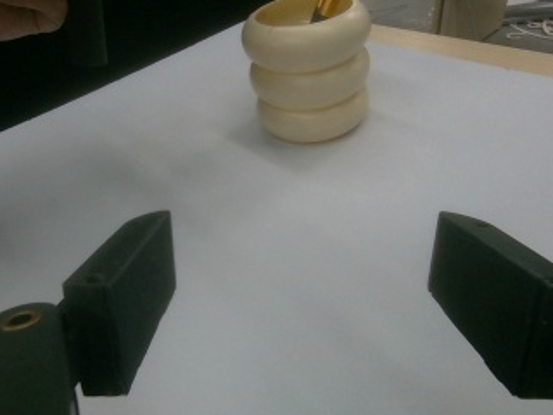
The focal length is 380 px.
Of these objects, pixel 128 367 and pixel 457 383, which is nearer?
pixel 128 367

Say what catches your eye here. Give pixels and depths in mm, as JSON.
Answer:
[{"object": "cup", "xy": [308, 71], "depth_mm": 284}]

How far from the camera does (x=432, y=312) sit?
203 millimetres

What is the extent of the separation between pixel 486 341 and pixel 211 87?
41.9cm

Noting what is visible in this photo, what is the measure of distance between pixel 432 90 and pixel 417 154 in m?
0.10

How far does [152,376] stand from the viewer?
0.20 metres

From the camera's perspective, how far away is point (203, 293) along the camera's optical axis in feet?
0.77

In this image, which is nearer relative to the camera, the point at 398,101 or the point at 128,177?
the point at 128,177

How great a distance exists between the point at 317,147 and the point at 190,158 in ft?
0.38

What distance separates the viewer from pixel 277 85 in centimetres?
30.0

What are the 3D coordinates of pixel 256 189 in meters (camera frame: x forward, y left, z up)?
(0.299, 0.016, 0.014)

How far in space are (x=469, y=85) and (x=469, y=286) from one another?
338 mm

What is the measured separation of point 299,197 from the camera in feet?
0.93

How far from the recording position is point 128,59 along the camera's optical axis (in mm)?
604

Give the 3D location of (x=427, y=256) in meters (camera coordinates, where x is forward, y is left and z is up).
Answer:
(0.230, -0.092, -0.030)

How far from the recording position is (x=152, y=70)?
0.51 metres

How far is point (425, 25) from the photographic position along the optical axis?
6.796 feet

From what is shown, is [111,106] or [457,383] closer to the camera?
[457,383]
